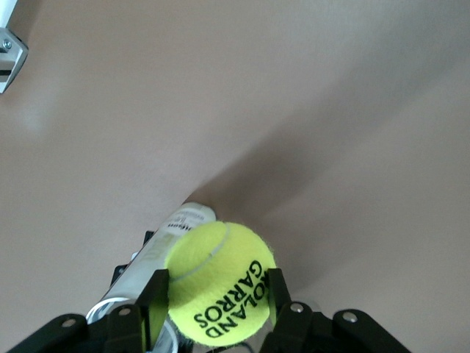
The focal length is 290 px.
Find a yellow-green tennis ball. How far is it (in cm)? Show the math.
Location: (217, 265)
Edges: (170, 287), (266, 280)
Span in pixels = √((266 - 170)² + (287 - 280)²) = 96 px
Physical span ≈ 5.0 cm
Depth = focal length · physical span / span in pixels = 290 · 5.0 / 96 = 15.1 cm
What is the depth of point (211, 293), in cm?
13.6
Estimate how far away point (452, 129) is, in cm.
31.0
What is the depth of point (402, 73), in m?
0.302
